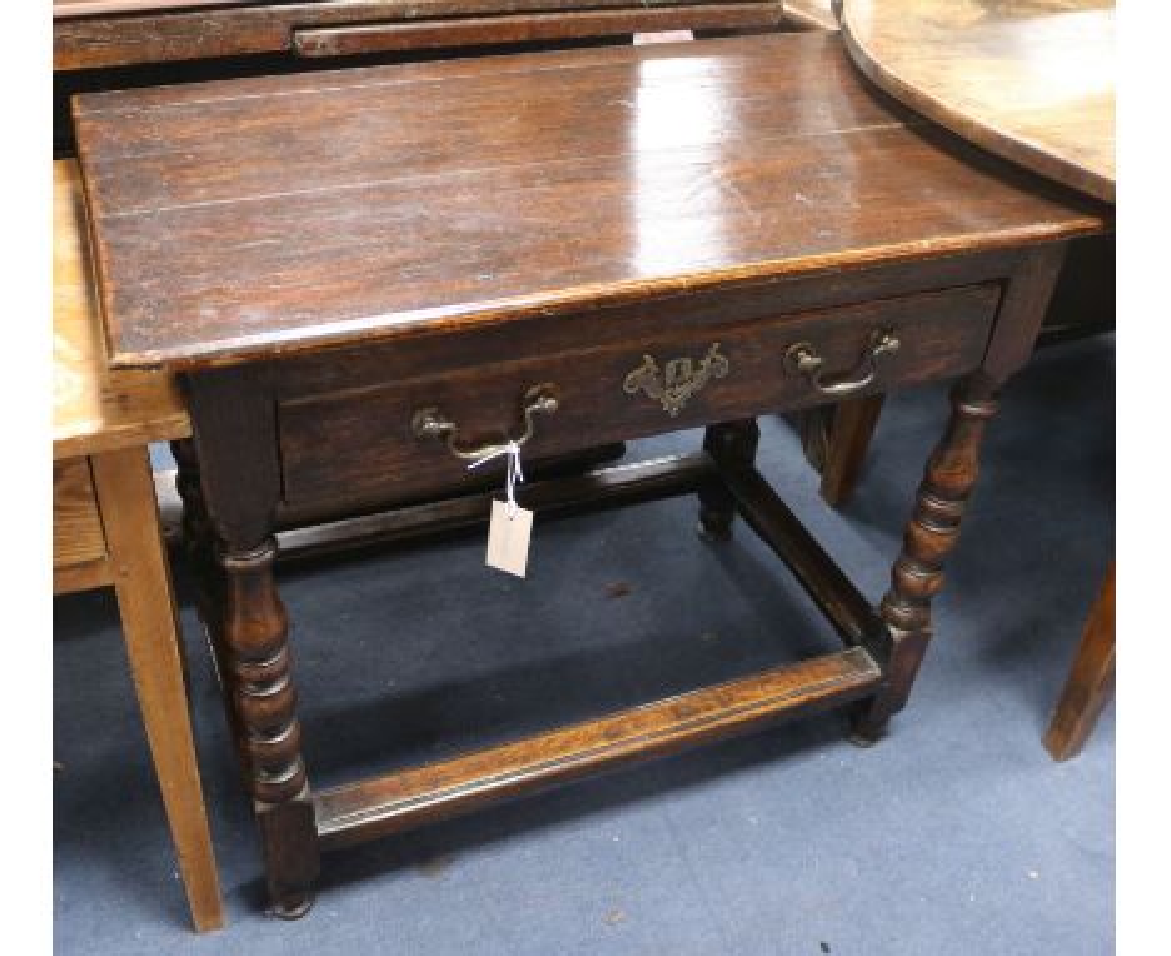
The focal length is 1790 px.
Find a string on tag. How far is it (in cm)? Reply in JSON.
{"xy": [509, 474], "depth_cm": 135.7}
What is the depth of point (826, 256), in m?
1.310
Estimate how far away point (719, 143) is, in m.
1.465
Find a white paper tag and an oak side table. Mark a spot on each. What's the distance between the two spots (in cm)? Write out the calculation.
White paper tag: pixel (509, 536), depth ≈ 141.5 cm
Oak side table: pixel (554, 341), depth ≈ 129.3 cm
Difference in the image plane ≈ 14.9 cm
Depth difference = 141.5 − 129.3 = 12.2 cm
Total distance = √(difference in the image plane² + depth difference²) = √(14.9² + 12.2²) = 19.3 cm
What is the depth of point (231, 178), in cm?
136.8
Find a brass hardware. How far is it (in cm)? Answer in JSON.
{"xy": [494, 449], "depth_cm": 131.5}
